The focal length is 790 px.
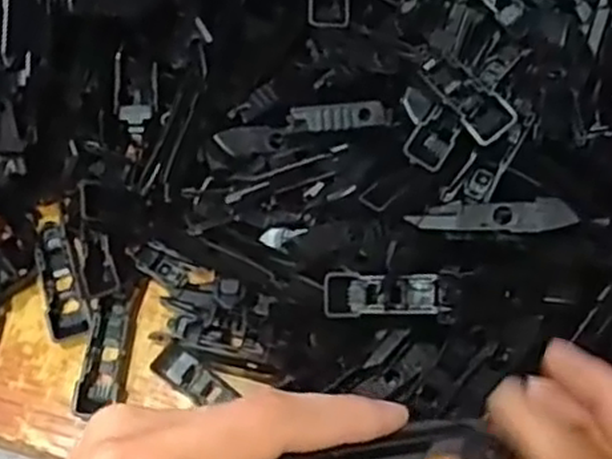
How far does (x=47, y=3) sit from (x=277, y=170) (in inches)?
4.96

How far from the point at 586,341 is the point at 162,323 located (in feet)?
0.63

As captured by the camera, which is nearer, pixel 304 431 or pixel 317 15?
pixel 304 431

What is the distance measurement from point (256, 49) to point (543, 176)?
0.15 meters

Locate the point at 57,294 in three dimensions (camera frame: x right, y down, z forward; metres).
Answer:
(-0.116, 0.031, 0.375)

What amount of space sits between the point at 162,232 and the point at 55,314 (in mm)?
63

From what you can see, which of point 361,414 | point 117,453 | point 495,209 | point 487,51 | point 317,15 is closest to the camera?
point 117,453

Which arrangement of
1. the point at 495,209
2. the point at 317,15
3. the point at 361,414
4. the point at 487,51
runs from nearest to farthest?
the point at 361,414 → the point at 495,209 → the point at 487,51 → the point at 317,15

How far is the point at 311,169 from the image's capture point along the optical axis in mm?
354

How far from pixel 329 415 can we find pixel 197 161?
18.8cm

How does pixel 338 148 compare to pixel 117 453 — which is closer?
pixel 117 453

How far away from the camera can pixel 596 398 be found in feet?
0.75

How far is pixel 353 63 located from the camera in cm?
35.6

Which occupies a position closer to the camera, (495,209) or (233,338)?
(495,209)

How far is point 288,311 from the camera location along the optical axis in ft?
1.16

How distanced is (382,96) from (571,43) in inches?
3.31

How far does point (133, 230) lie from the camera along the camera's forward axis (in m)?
0.37

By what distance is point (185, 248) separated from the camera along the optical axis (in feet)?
1.22

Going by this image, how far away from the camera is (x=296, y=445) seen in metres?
0.20

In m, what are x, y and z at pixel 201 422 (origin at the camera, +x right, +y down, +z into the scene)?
(-0.026, 0.048, 0.199)

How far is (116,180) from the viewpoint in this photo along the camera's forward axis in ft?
1.20

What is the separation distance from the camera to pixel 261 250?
0.36 m

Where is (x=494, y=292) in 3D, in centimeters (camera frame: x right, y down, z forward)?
(7.8, 2.6, 32.4)
